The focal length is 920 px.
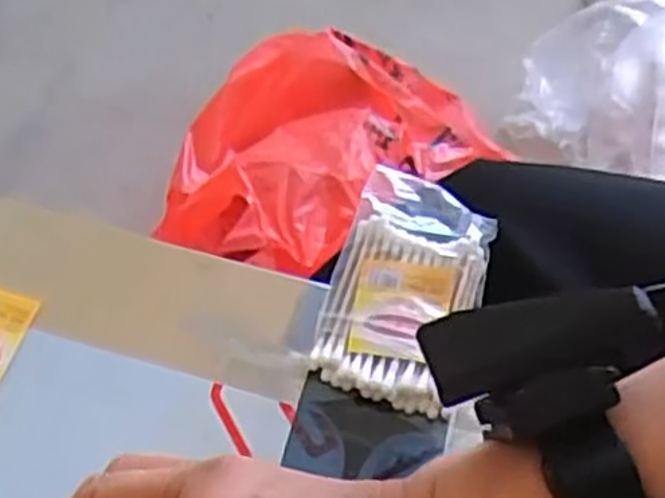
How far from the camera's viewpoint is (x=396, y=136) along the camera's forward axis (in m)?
0.84

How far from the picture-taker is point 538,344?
0.29 m

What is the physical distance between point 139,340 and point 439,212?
14.4 cm

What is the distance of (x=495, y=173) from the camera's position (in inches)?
17.39

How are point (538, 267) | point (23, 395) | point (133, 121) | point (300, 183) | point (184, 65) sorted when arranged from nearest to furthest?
point (23, 395) < point (538, 267) < point (300, 183) < point (133, 121) < point (184, 65)

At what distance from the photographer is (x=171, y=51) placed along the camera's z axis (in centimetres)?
113.0

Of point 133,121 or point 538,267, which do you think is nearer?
point 538,267

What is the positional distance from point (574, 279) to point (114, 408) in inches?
7.99

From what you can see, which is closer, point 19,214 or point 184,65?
point 19,214

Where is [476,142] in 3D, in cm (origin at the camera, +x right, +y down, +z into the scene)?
(14.2, -10.5, 91.7)

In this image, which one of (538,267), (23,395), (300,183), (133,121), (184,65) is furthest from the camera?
(184,65)

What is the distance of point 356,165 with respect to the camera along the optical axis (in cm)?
75.5

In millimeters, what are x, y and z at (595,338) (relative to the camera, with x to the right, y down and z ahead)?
(80, 27, 285)

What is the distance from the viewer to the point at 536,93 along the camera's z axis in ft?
3.32

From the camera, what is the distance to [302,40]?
2.957ft

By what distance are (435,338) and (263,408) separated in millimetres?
101

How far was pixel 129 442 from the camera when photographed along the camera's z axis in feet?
1.19

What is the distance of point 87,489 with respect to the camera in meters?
0.31

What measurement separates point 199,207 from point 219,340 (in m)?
0.36

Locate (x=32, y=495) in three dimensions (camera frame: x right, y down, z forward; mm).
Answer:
(-115, 95, 349)

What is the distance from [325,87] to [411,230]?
0.52 meters

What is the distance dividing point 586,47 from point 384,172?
57.9cm
